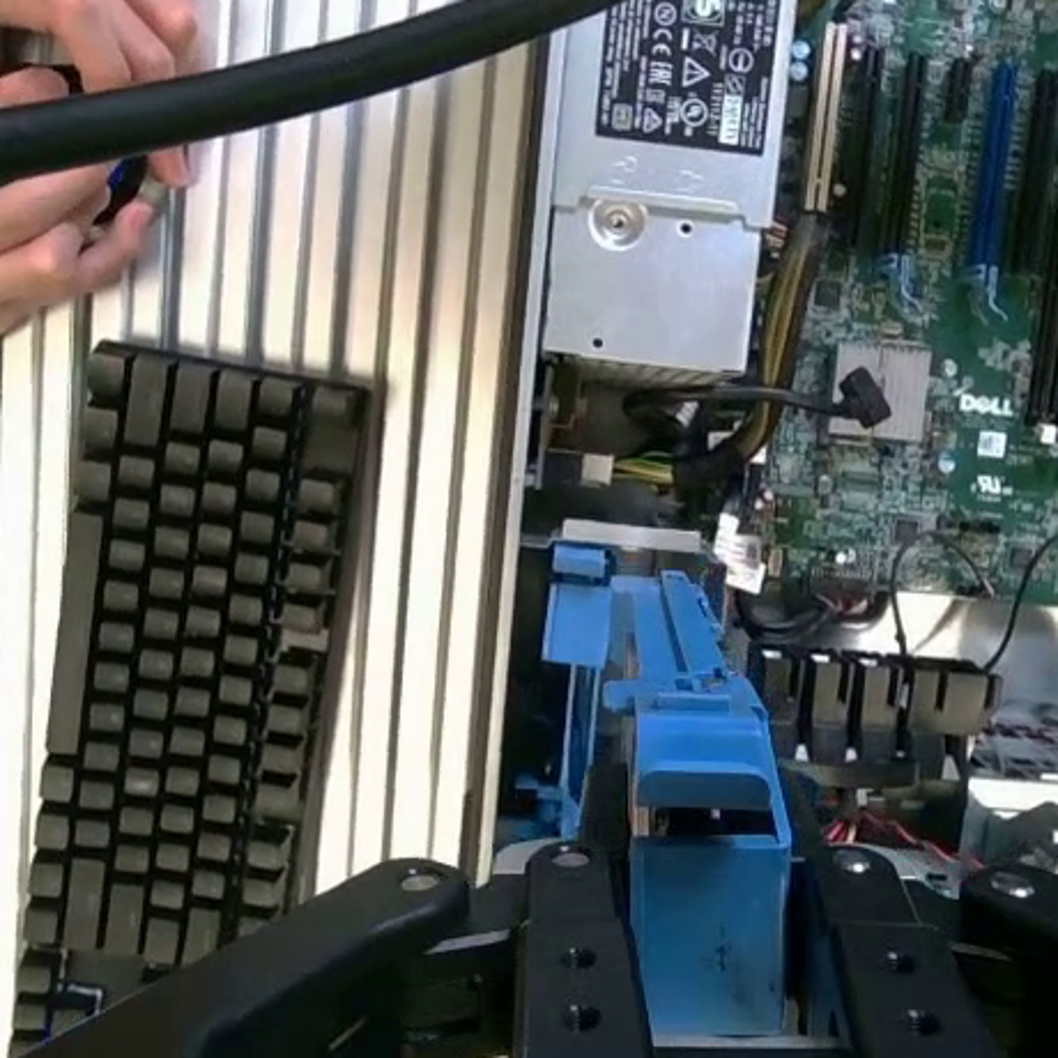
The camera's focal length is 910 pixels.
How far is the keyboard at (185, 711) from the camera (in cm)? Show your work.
Actual span ≈ 12.2 cm
Edges: (53, 696), (318, 726)
Span in pixels = sqrt((318 - 53)^2 + (726 - 696)^2) = 267 px
Depth = focal length * actual span / span in pixels = 910 * 12.2 / 267 = 41.6 cm
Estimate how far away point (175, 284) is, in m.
0.432
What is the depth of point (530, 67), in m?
0.424
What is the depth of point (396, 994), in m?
0.095
